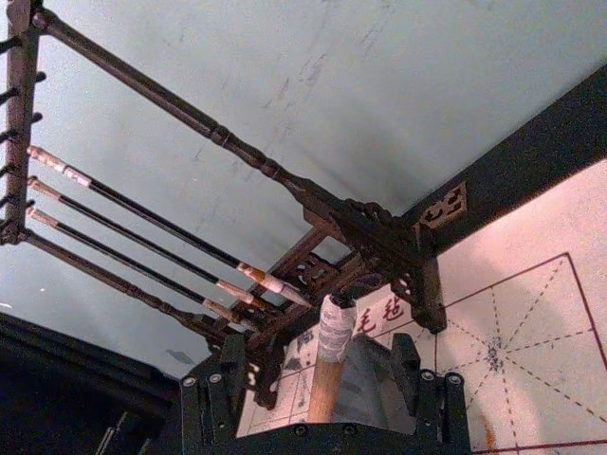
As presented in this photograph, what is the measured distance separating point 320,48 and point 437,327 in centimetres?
23.6

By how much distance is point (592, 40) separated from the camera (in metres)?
0.261

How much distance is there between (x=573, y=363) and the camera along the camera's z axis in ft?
0.595

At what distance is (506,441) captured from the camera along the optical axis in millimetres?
189

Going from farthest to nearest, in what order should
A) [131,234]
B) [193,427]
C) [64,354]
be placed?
[64,354], [131,234], [193,427]

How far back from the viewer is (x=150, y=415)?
0.894 metres

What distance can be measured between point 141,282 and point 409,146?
513 millimetres

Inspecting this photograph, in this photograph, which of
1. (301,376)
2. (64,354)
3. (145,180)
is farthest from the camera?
(64,354)

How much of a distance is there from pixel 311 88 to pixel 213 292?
15.59 inches

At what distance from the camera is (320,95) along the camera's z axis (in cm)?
33.3

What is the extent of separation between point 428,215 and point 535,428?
207 millimetres

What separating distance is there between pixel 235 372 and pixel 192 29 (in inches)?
11.34

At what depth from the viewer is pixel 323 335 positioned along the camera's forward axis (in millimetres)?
158

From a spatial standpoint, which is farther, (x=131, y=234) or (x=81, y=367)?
(x=81, y=367)

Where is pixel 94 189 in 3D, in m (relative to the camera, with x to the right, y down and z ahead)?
(-0.162, -0.030, 0.291)

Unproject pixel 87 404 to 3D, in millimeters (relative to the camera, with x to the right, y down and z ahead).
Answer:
(-498, 413, 864)

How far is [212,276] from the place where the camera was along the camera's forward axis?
34.8 cm

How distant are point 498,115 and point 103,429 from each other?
100.2 cm

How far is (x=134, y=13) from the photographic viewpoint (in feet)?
1.028

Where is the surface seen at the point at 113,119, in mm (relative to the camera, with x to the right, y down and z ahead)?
(-203, -117, 400)

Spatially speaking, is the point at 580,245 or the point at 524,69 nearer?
the point at 580,245

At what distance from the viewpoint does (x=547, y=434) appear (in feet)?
0.573

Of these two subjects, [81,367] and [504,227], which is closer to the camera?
[504,227]
